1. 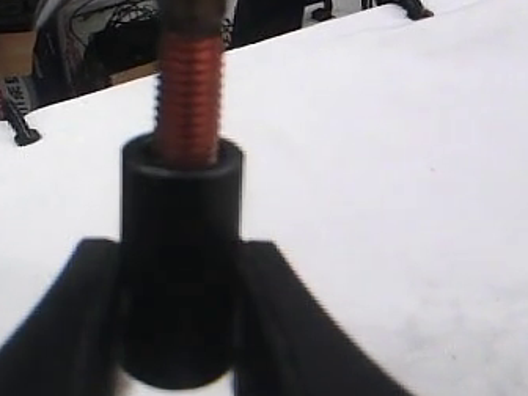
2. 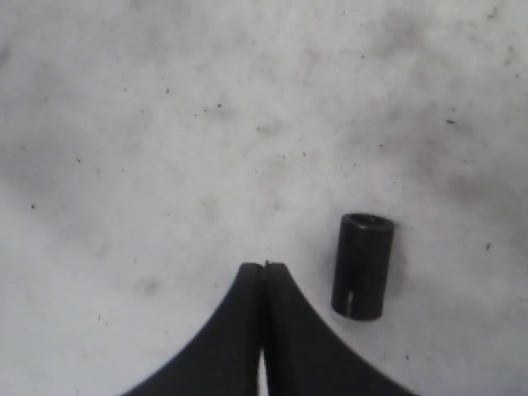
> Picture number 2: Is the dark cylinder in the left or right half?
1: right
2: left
1: right
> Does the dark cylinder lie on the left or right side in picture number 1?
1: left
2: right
1: left
